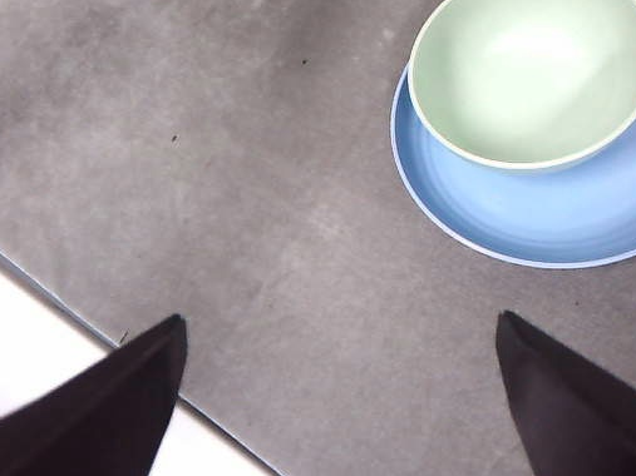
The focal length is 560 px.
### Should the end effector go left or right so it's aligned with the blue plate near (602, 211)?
right

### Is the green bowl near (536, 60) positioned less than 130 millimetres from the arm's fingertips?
no

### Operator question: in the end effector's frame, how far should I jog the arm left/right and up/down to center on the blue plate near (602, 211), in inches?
right by 6.1, down by 2.3

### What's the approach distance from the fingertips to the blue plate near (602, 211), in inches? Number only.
8.2

